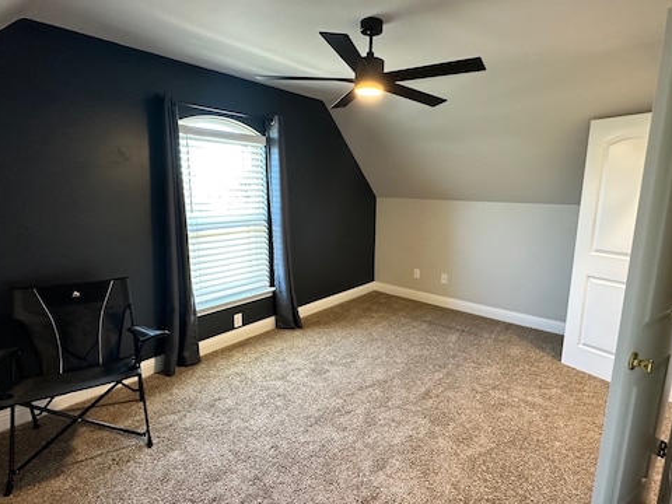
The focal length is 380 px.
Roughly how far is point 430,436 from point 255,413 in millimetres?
1130

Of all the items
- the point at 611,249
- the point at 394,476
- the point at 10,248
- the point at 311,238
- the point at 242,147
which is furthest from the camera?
the point at 311,238

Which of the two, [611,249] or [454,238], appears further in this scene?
[454,238]

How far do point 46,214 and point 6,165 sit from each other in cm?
33

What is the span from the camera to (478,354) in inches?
131

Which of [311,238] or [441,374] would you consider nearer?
[441,374]

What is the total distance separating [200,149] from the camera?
3.17 m

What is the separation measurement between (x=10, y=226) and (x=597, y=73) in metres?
3.79

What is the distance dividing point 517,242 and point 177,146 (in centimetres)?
340

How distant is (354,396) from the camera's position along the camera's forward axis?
2.71m

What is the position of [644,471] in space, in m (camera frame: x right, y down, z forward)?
(1.28, 0.91, 1.52)

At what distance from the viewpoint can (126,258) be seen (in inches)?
112

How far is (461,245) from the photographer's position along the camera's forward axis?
14.6 ft

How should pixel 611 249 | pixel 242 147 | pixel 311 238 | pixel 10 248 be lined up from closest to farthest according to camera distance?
1. pixel 10 248
2. pixel 611 249
3. pixel 242 147
4. pixel 311 238

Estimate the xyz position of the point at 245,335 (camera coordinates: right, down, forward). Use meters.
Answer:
(-0.86, 0.80, 3.71)

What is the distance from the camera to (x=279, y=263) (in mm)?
3797

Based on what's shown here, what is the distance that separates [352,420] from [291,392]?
21.3 inches

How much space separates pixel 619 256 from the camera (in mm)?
2752

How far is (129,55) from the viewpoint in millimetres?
2701

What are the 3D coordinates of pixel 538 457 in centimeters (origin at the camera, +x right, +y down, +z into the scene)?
(114, 115, 208)

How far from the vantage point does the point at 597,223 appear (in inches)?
112

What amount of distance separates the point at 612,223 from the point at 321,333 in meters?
2.66

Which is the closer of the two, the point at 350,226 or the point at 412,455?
the point at 412,455
